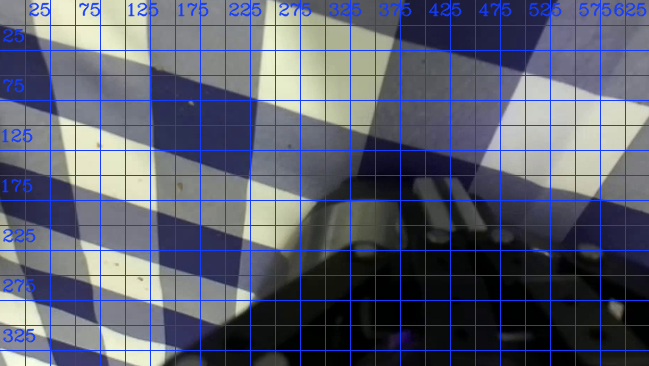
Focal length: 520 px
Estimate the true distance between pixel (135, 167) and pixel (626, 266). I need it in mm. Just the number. 198
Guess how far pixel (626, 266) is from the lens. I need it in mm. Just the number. 118
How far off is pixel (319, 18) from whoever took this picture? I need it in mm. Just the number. 171
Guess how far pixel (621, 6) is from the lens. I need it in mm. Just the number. 146
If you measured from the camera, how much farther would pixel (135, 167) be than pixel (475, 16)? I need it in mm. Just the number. 80
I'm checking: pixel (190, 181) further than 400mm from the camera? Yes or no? No
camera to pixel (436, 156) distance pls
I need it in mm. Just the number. 197
